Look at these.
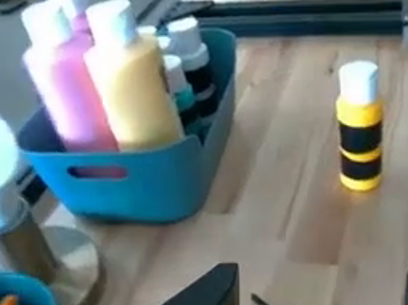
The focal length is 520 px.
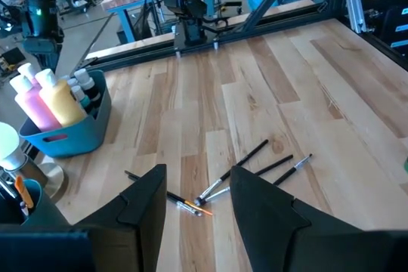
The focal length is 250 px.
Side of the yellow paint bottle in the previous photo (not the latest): right.
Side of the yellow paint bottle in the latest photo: left.
